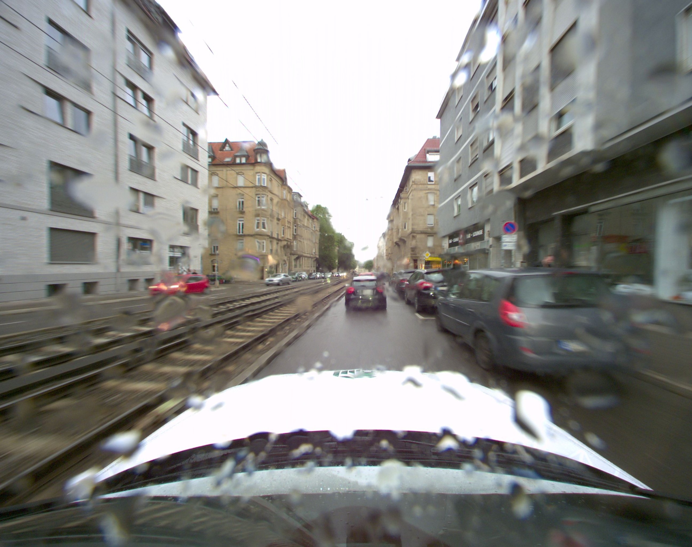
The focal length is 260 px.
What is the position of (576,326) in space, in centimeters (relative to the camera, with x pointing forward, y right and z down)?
(316, 275, 66)

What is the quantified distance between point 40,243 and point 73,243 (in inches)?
63.3

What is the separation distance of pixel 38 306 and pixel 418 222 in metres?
37.7

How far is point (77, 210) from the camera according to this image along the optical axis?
14518 millimetres

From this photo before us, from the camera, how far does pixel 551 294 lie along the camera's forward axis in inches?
133

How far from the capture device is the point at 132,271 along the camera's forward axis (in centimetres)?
1778

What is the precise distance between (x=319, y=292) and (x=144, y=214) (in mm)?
13925

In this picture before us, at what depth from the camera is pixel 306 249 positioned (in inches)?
2743

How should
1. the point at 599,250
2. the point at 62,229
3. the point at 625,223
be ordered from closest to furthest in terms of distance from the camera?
the point at 599,250, the point at 625,223, the point at 62,229

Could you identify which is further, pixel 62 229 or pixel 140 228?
pixel 140 228

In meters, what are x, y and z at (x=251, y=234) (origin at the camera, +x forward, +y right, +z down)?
(40.88, -15.67, -5.87)

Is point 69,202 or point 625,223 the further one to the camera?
point 69,202

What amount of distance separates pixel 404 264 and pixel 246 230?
27.7 meters

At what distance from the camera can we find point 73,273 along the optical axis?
14.3 m

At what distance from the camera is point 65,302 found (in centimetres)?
1260

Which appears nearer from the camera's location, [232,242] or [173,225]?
[173,225]

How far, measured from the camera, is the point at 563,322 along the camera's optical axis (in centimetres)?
320

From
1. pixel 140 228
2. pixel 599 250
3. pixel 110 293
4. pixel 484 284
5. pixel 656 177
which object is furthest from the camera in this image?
pixel 140 228

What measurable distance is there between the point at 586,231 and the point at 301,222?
54.9 m

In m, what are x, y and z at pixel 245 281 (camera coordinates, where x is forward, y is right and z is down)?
(40.20, -16.34, 1.48)

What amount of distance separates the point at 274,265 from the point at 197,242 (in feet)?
73.0

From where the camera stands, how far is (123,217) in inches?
675

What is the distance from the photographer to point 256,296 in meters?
16.6
